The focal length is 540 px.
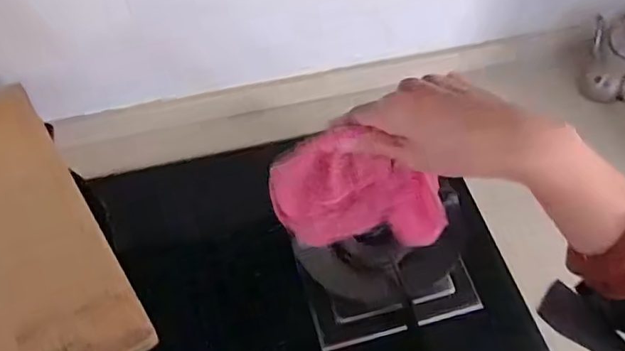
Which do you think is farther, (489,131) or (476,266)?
(476,266)

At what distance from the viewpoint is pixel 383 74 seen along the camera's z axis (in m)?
0.91

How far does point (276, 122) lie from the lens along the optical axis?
0.91m

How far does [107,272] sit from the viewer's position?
1.757 ft

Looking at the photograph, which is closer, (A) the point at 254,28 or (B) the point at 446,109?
(B) the point at 446,109

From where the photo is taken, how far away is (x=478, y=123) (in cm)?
32.7

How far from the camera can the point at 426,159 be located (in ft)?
1.15

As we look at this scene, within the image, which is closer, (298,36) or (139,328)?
(139,328)

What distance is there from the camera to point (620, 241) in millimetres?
338

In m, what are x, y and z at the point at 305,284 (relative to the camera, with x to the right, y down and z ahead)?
(-0.009, 0.141, 0.701)

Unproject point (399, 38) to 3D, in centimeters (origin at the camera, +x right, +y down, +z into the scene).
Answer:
(14.2, -22.4, 88.3)

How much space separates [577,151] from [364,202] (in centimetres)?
16.3

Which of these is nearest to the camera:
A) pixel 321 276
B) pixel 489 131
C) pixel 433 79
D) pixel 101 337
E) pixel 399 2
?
pixel 489 131

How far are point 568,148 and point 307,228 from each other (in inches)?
8.03

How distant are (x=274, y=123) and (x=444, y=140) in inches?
23.51

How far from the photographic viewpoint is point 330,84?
91.5 cm

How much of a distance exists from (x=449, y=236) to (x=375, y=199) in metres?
0.33

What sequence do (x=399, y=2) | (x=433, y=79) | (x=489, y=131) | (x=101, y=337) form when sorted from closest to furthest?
(x=489, y=131)
(x=433, y=79)
(x=101, y=337)
(x=399, y=2)

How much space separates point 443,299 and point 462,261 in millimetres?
57

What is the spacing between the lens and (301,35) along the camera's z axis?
885mm

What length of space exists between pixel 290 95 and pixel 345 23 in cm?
14.8

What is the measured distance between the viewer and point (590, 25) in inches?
35.23

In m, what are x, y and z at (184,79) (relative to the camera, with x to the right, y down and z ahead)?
(-0.210, -0.158, 0.883)
